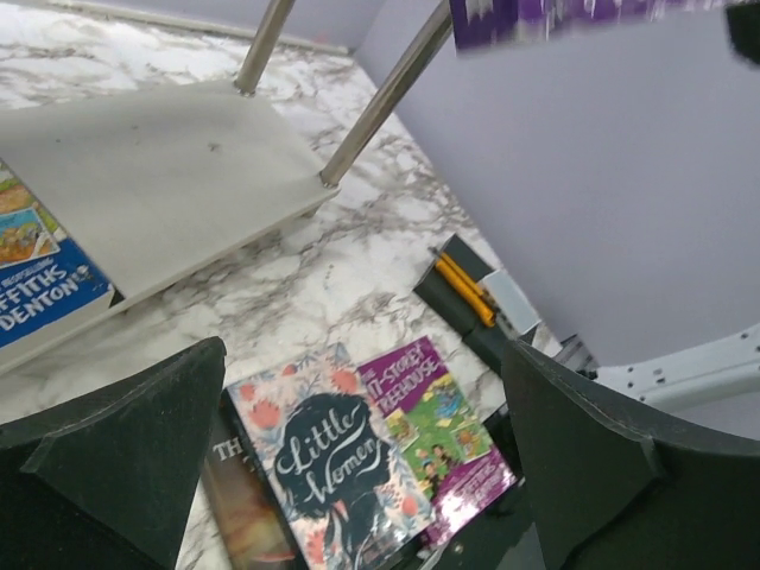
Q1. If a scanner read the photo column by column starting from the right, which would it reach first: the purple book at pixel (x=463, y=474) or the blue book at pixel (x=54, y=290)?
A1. the purple book

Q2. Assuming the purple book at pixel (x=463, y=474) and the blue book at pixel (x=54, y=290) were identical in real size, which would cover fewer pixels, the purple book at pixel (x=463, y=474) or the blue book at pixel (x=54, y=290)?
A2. the purple book

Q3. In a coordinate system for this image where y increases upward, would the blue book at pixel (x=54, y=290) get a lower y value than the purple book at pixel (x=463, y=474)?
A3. no

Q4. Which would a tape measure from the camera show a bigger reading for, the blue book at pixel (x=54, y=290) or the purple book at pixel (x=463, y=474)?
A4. the purple book

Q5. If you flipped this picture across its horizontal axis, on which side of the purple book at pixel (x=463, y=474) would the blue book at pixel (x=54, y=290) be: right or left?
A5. left

